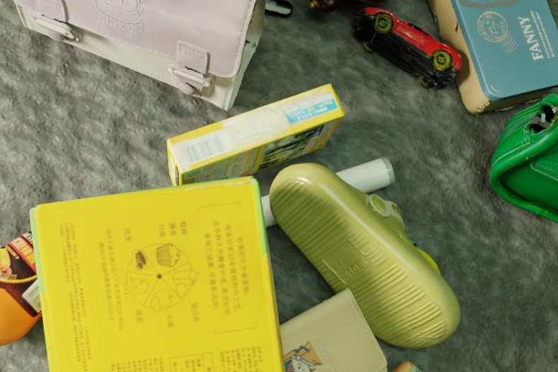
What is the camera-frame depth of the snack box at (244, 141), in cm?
58.0
